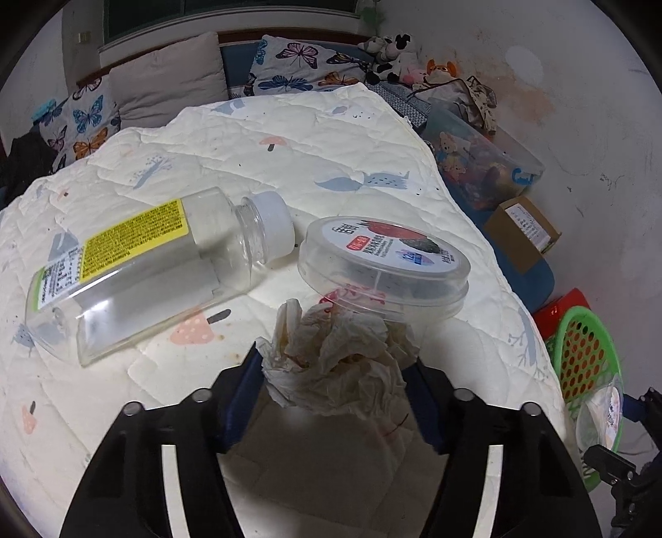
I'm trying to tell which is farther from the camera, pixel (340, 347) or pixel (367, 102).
I think pixel (367, 102).
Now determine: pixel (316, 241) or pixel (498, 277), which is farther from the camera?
Pixel (498, 277) is further away.
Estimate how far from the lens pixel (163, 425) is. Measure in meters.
Around 0.060 meters.
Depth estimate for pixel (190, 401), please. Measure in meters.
It's about 0.071 meters away.
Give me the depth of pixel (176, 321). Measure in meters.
About 0.126 meters from the camera.
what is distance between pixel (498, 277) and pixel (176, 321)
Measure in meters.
Estimated: 0.235 meters.
